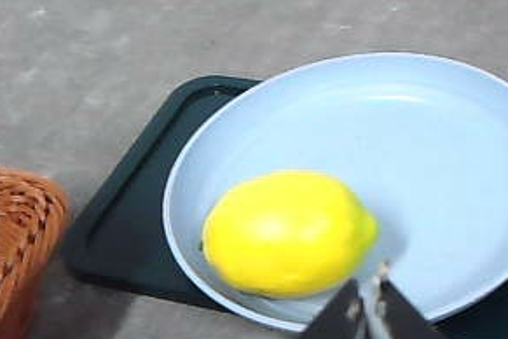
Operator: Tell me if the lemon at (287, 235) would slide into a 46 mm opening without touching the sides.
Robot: no
